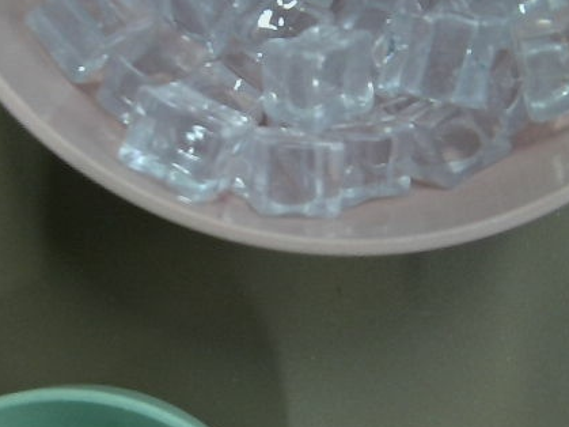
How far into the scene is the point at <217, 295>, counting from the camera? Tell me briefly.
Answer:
Estimated at 23.2 cm.
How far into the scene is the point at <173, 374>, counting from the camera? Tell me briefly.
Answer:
Estimated at 23.1 cm.
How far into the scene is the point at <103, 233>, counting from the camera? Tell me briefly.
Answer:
Estimated at 22.8 cm.
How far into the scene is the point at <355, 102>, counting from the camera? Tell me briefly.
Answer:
Estimated at 17.2 cm.
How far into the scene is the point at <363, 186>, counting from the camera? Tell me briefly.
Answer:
Estimated at 16.9 cm.
